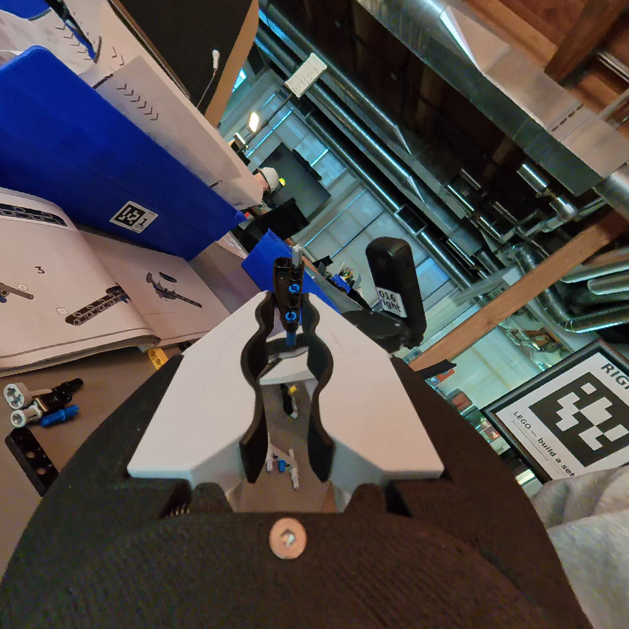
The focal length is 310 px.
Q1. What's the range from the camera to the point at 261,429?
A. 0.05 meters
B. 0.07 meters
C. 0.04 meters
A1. B.

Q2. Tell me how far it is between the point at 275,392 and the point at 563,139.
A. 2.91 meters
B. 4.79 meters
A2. A.

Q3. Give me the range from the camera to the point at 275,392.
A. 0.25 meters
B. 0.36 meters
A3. B.

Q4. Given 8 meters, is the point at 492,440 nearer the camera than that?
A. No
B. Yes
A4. B.

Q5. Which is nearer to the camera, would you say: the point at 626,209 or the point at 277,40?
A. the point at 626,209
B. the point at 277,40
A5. A.

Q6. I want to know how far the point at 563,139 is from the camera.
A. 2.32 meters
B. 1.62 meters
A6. A.

